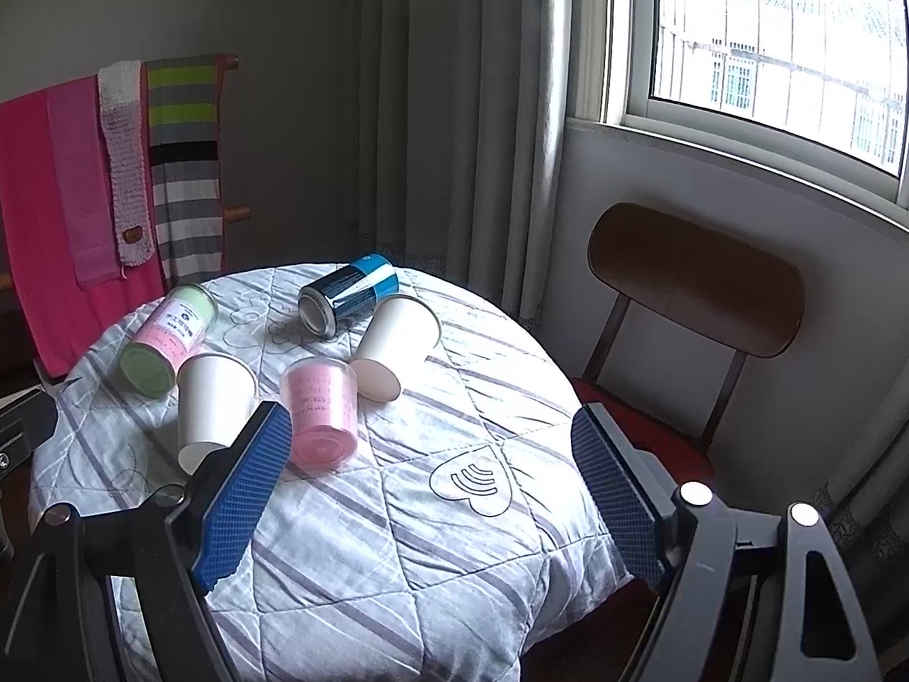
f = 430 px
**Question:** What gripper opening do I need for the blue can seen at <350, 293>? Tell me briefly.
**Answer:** Probably around 5.8 centimeters.

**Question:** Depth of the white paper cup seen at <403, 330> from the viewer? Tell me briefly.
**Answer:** The white paper cup seen at <403, 330> sits about 38.4 centimeters away.

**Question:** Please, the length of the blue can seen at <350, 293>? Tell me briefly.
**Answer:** Best guess, 12.1 centimeters.

